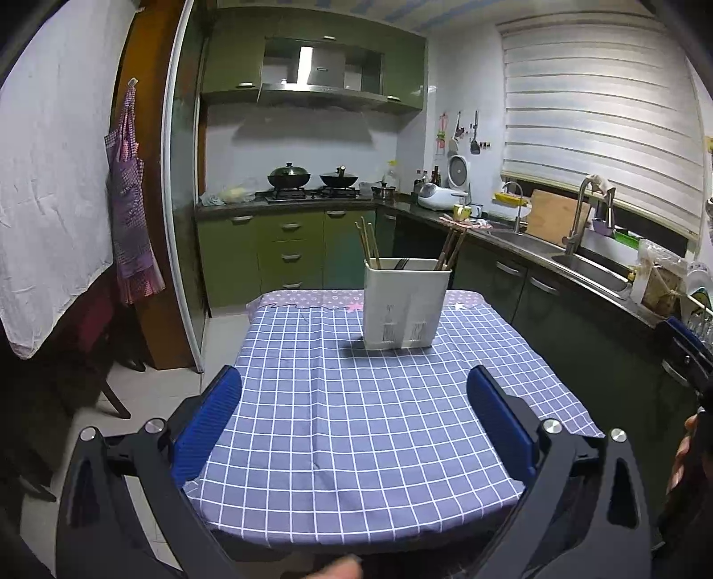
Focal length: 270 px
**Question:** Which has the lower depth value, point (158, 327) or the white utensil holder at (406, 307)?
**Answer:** The white utensil holder at (406, 307).

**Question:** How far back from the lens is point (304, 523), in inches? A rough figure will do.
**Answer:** 8 inches.

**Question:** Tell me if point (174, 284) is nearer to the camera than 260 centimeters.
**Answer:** Yes.

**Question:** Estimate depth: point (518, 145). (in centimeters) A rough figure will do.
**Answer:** 136 centimeters.

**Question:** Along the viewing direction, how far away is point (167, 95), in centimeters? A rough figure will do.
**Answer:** 72 centimeters.

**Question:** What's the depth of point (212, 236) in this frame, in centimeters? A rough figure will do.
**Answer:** 161 centimeters.

